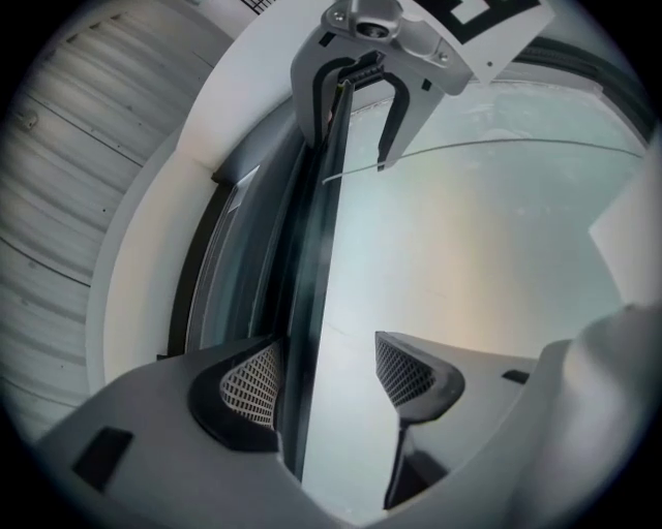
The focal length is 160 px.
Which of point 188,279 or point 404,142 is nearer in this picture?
point 404,142

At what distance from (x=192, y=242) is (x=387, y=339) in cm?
81.9

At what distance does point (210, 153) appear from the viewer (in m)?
0.523

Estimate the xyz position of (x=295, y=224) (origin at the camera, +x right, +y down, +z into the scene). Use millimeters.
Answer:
(-25, -27, 105)

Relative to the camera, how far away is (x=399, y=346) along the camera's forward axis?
0.067 m

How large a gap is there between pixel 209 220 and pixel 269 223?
762mm

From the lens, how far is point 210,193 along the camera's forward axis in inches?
24.94

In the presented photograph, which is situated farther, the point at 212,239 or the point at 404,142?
the point at 212,239

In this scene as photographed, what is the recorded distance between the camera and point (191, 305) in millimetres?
513

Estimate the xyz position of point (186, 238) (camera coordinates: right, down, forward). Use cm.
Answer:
(-64.7, -11.1, 54.7)

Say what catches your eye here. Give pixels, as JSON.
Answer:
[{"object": "bar", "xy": [310, 270]}]

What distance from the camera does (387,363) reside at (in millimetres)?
76

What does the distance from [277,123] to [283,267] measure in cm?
55.0

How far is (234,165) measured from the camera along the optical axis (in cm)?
56.5

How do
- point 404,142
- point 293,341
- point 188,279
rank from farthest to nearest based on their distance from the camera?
point 188,279, point 404,142, point 293,341

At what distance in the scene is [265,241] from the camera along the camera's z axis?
0.321ft

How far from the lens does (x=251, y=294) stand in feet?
0.289

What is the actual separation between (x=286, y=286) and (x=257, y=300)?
0.020 metres
